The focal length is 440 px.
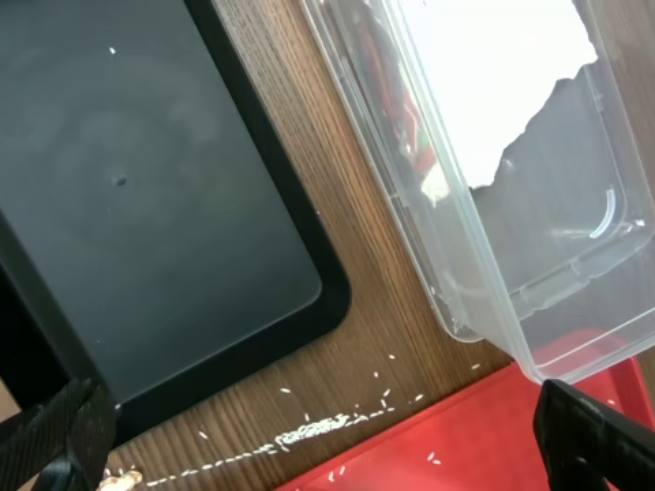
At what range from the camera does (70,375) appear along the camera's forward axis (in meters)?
0.269

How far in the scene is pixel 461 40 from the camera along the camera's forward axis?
11.03 inches

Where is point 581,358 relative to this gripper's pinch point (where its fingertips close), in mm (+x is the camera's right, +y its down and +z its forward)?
(130, 22, 127)

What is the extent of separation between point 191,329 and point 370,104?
185 mm

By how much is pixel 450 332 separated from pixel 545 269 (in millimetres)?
84

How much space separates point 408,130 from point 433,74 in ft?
0.141

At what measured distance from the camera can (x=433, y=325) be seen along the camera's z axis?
31.4 centimetres

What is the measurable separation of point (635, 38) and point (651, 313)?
21.7 cm

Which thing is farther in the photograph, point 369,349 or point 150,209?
point 369,349

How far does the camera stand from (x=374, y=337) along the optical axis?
30.7 centimetres

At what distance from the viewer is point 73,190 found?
26.3 cm

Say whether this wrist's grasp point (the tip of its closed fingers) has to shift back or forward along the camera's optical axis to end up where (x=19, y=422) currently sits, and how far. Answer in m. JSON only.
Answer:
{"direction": "back", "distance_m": 0.024}

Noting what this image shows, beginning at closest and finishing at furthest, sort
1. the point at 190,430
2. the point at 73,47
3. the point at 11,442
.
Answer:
the point at 11,442 → the point at 73,47 → the point at 190,430

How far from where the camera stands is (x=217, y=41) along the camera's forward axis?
0.271 metres

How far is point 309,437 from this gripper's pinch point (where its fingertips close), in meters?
0.230

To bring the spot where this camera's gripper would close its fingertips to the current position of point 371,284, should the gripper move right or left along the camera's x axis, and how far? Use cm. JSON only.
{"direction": "right", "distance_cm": 3.2}

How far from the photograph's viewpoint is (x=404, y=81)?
9.10 inches

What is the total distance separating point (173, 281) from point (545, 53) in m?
0.284

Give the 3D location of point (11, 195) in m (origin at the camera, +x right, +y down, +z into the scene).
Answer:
(-0.186, -0.029, 0.257)

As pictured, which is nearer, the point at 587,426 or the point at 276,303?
the point at 587,426

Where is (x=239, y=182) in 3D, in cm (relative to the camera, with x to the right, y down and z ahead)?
(-5.6, -4.0, 28.1)

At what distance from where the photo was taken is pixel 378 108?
28.5 centimetres

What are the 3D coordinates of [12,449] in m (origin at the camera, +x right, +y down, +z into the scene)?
(-0.048, 0.031, 0.066)

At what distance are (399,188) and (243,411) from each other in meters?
0.181

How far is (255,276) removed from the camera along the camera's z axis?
0.287m

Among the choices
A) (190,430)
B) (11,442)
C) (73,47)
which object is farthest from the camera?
(190,430)
